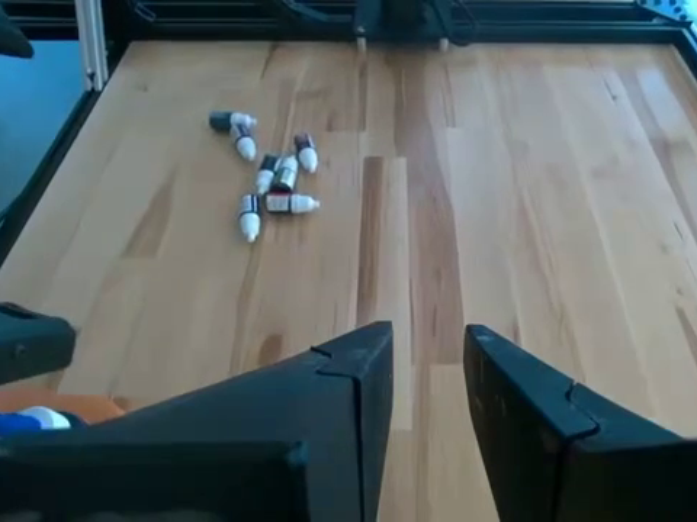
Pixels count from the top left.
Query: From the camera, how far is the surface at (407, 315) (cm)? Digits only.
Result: 38.0
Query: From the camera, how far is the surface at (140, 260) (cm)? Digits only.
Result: 43.1
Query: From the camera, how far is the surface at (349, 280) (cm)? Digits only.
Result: 40.4
